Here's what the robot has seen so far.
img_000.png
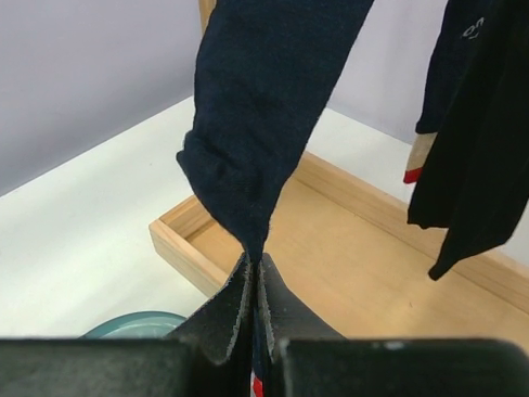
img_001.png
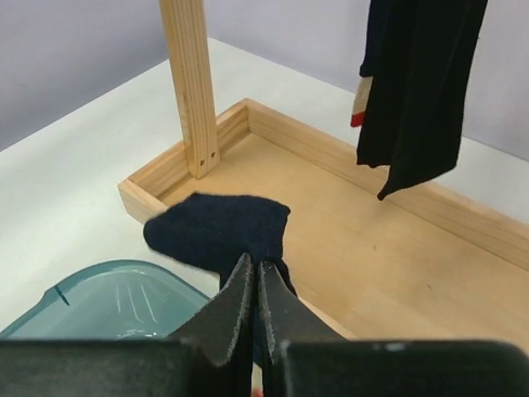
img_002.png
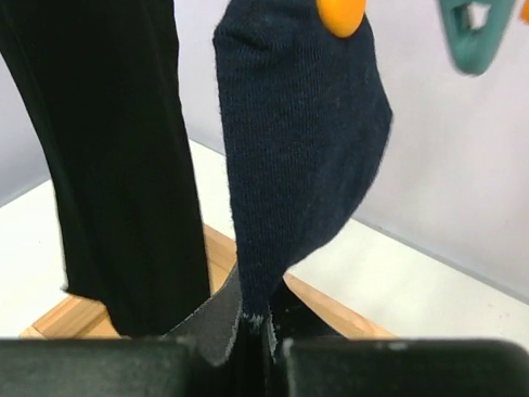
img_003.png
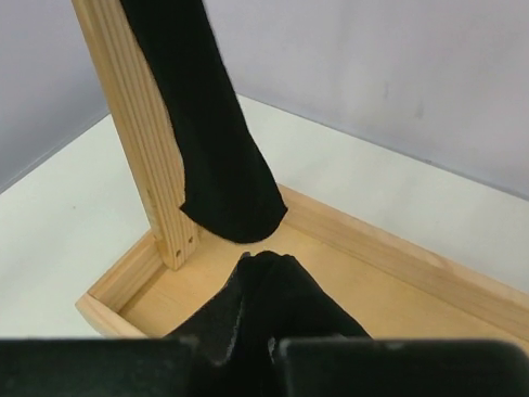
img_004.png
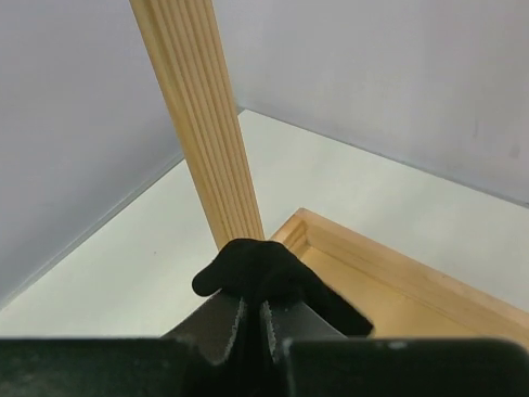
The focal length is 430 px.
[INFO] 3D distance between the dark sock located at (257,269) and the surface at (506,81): 0.47 meters
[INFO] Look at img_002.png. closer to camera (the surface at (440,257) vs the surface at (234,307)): the surface at (234,307)
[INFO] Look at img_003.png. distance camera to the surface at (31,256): 0.50 meters
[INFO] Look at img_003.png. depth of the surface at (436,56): 0.51 meters
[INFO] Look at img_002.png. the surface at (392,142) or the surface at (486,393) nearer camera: the surface at (486,393)
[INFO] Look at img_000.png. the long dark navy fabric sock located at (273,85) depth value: 0.14 meters
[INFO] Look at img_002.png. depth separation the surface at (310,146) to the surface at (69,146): 0.10 meters
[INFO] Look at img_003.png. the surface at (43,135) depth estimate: 0.68 meters
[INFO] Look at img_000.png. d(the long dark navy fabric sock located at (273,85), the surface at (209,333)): 0.08 meters
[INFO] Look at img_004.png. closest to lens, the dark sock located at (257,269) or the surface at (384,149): the dark sock located at (257,269)
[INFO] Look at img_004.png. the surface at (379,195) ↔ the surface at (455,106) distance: 0.14 meters
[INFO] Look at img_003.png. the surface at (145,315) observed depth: 0.44 meters
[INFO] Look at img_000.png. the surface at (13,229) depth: 0.57 meters
